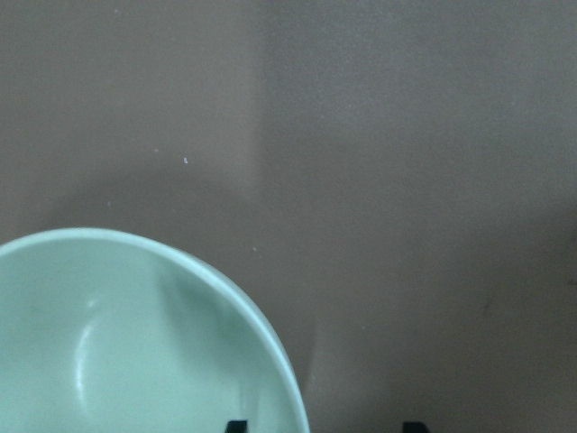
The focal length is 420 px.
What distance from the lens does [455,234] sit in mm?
163

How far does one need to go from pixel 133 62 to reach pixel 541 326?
197 mm

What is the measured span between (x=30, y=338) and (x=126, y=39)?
129 millimetres

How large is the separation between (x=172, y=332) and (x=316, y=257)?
0.07 m

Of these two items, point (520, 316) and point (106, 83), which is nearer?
point (520, 316)

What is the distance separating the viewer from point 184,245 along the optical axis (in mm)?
176

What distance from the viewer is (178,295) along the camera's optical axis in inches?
6.75

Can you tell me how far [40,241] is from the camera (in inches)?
5.32

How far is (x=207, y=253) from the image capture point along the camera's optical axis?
0.17 metres

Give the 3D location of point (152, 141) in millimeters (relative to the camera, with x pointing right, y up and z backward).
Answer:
(-58, 32, -178)

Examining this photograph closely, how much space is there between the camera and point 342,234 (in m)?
0.17

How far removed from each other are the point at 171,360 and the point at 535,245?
15.1cm

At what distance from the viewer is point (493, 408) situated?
162 mm

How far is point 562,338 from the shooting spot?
158 millimetres

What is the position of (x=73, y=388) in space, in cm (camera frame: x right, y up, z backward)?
(-9.0, -7.2, -17.4)

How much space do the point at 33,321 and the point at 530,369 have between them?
192mm

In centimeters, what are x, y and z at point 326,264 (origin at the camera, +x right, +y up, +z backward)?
(1.5, -2.0, -16.9)

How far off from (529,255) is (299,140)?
0.328 feet

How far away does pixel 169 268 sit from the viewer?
0.557 feet
